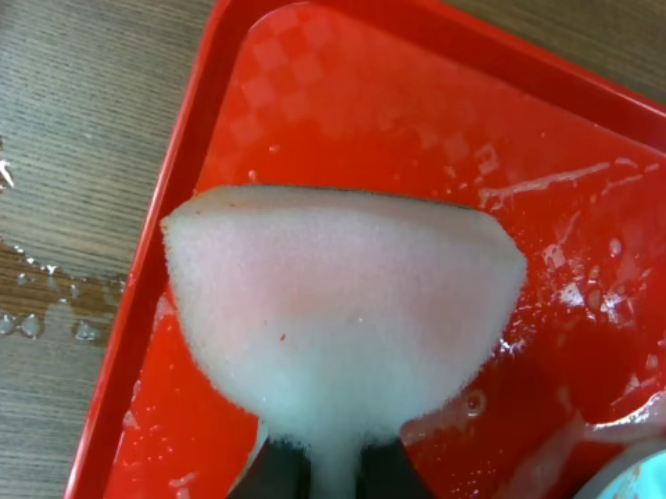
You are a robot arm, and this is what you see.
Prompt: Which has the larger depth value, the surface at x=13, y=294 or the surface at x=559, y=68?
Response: The surface at x=559, y=68.

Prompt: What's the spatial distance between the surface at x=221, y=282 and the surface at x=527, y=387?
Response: ~21.2 cm.

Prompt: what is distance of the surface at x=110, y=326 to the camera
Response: ~19.6 cm.

